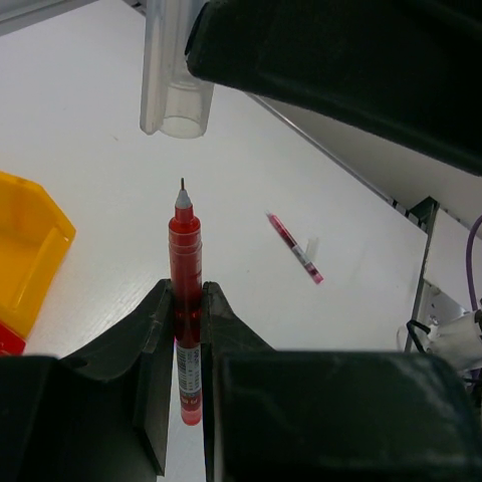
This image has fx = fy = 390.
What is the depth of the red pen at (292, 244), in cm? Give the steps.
Actual size ≈ 11.8 cm
Edge pixels: (268, 212), (320, 281)
Apparent size = √((320 - 268)² + (281 - 212)²) = 86 px
Distance from the camera = focal length · actual size / apparent size = 390 · 11.8 / 86 = 53.5 cm
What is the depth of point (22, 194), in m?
0.347
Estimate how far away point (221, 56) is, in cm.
6.9
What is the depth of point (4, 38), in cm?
52.7
